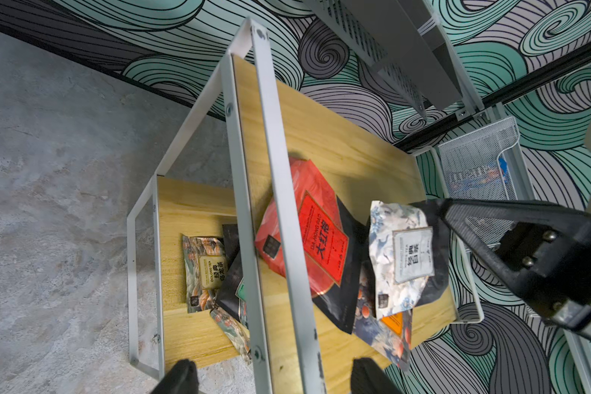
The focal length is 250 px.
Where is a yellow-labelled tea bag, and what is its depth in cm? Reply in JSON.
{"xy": [210, 271], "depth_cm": 29.1}
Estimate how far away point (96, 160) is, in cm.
39.5
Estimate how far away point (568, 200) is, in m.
0.555
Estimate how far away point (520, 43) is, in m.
0.515
